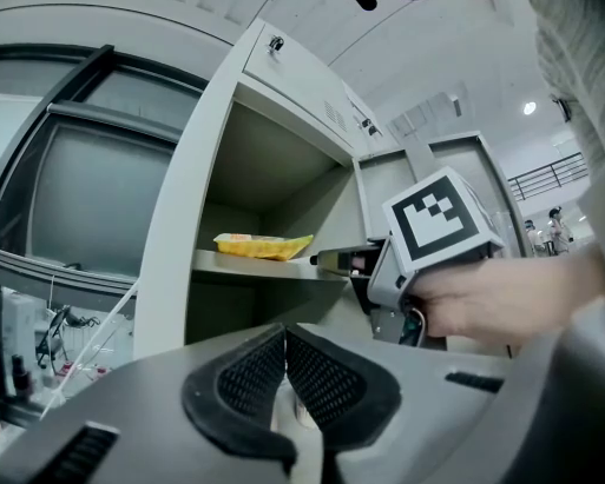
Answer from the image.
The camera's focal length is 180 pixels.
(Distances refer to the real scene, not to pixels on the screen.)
> How far is pixel (221, 93) away from pixel (405, 332)?
30.2 cm
> Please report the distance between the lens and pixel (249, 118).
25.0 cm
> Which object lies further away from the lens, pixel (221, 252) or pixel (270, 272)?
pixel (270, 272)
> Which sits in front relative to the camera, pixel (221, 93) or pixel (346, 320)?
pixel (221, 93)
> Who's farther from the camera here, pixel (405, 332) or pixel (395, 111)?
pixel (395, 111)
